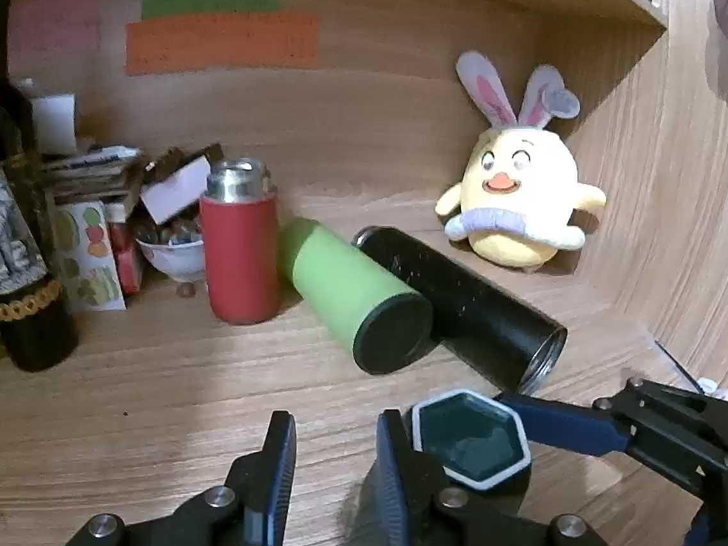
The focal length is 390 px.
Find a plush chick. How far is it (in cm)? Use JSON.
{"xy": [520, 189], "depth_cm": 38.8}
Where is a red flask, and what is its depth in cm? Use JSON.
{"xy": [240, 200], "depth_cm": 26.6}
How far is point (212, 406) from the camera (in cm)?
24.7
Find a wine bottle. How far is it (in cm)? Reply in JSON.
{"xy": [27, 295], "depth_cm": 21.9}
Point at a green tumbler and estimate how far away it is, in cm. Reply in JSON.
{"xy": [375, 316], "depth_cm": 25.0}
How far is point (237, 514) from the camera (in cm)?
7.7
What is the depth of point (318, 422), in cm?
24.4
